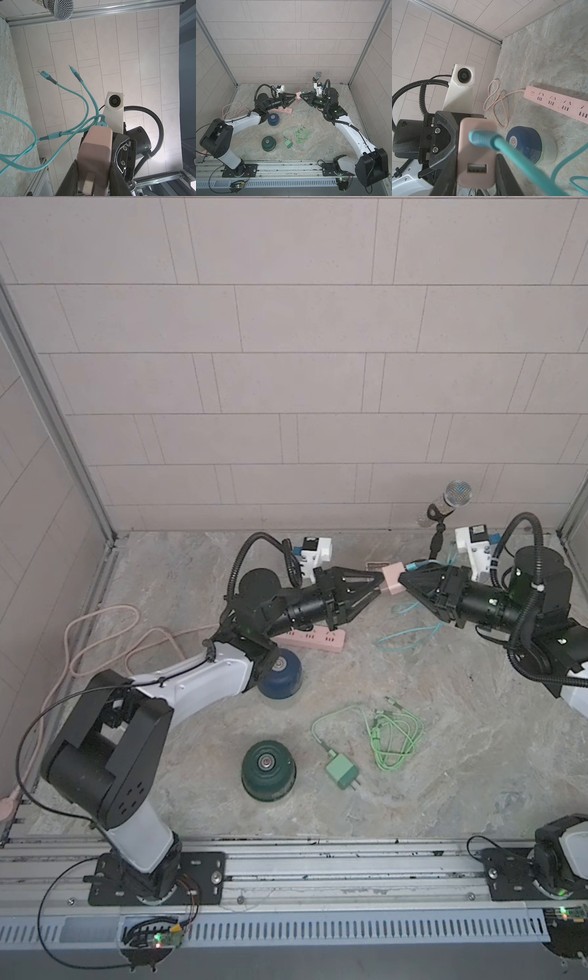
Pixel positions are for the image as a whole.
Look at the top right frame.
1. Straight-line distance, gripper fingertips to the power strip seen at <566, 105>?
33.6 cm.
2. Quick check: fingertips to the blue grinder seen at <517, 142>, along the approach axis, how far?
17.8 cm.
3. by how far is the pink adapter seen at <474, 153> above or below the gripper axis in the wrist cam image
Up 1.3 cm.
